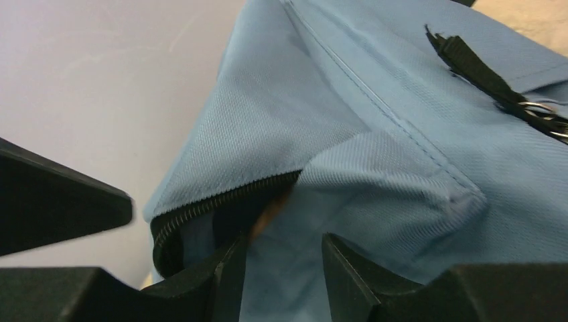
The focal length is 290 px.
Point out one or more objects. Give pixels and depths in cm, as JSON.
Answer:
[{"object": "black strap", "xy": [469, 60], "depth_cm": 13.1}]

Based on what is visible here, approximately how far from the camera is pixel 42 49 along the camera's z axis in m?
0.303

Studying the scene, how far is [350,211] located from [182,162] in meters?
0.068

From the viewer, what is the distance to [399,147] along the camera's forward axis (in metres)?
0.115

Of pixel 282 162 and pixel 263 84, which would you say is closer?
pixel 282 162

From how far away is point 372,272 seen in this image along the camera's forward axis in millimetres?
85

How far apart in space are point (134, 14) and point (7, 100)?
0.532ft

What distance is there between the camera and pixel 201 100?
42.0 cm

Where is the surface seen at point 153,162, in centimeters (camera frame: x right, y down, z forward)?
(-19.5, -0.3, 41.6)

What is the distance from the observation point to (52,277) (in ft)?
0.107

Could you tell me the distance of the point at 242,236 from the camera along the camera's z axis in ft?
0.427

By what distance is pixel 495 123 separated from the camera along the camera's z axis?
0.116 meters

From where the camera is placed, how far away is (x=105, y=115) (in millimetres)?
359

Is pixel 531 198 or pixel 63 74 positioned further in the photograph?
pixel 63 74

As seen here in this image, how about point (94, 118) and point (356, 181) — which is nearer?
point (356, 181)

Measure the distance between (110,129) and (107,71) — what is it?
7.1 centimetres

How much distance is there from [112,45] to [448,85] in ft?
1.187

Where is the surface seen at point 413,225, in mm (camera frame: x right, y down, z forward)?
(47, 23, 108)
